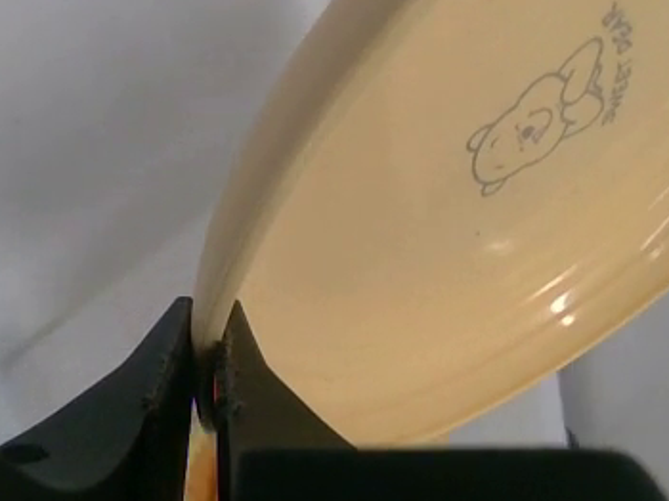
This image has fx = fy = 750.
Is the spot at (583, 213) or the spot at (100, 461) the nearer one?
spot at (100, 461)
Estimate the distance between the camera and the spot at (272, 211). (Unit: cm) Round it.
11
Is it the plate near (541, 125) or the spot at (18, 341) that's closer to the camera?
plate near (541, 125)
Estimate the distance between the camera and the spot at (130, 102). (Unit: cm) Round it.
36
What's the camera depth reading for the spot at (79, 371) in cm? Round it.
40
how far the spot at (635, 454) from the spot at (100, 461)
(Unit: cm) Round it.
91
